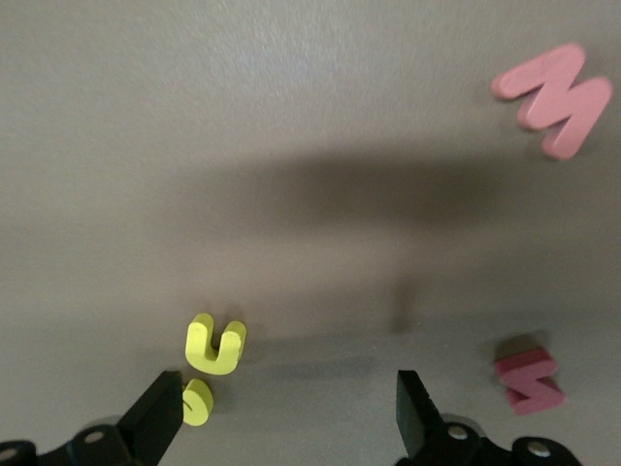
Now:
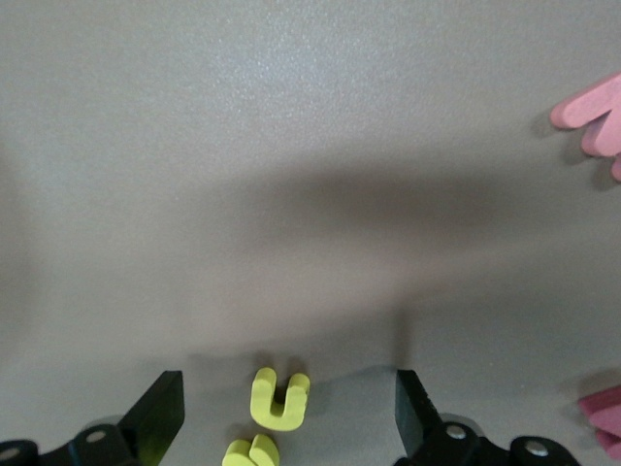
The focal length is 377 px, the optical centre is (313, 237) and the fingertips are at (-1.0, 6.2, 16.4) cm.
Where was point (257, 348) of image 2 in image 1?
[197, 293]
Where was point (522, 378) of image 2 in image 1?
[446, 338]
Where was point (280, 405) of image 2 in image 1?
[215, 350]
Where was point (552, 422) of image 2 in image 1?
[470, 381]
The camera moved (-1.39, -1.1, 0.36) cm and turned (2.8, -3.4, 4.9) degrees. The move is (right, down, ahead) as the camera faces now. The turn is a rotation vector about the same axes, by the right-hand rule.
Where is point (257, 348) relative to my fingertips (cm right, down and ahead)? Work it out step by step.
Match in image 1: (197, 293)
Lens distortion: small
Corrected for the turn = (197, 293) rotated by (-2.8, 3.4, -4.9) degrees = (226, 320)
Shift in x = 226 - 257 = -31 px
Pixels from centre = 226 - 313 = -87 px
Depth = (focal length × move right - pixels from centre × move ahead) / shift = (377 × (-1.39) - (-87) × 0.36) / (-31) = (-524.03 - (-31.32)) / (-31) = -492.71 / (-31) = 15.9 cm
Right of the camera = (x - centre x) × depth / focal length = (257 - 313) × 15.9 / 377 = -2.4 cm
Down from the camera = (y - centre y) × depth / focal length = (348 - 237) × 15.9 / 377 = 4.7 cm
From the fingertips = (right, down, depth) - fingertips = (-2.4, 4.7, 15.9) - (-1.0, 6.2, 16.4) = (-1.4, -1.5, -0.5) cm
Is that point where the fingertips would close? maybe
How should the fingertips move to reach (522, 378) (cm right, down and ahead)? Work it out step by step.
Match in image 1: (446, 338)
Lens distortion: small
Corrected for the turn = (446, 338) rotated by (-2.8, 3.4, -4.9) degrees = (483, 347)
Shift in x = 483 - 522 = -39 px
Pixels from centre = 483 - 313 = 170 px
Depth = (focal length × move right - pixels from centre × move ahead) / shift = (377 × (-1.39) - 170 × 0.36) / (-39) = (-524.03 - 61.2) / (-39) = -585.23 / (-39) = 15.0 cm
Right of the camera = (x - centre x) × depth / focal length = (522 - 313) × 15.0 / 377 = 8.3 cm
Down from the camera = (y - centre y) × depth / focal length = (378 - 237) × 15.0 / 377 = 5.6 cm
From the fingertips = (right, down, depth) - fingertips = (8.3, 5.6, 15.0) - (-1.0, 6.2, 16.4) = (9.3, -0.6, -1.4) cm
Is that point where the fingertips would close? no
